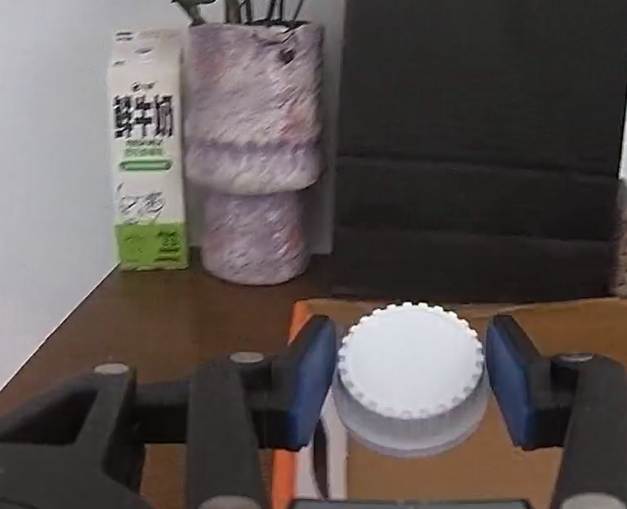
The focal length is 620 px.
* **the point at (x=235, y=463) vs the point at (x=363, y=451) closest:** the point at (x=235, y=463)
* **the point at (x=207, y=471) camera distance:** 7.3 centimeters
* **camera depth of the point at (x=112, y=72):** 55.1 centimeters
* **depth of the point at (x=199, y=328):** 52.2 centimeters
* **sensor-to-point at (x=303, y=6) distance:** 59.2 centimeters
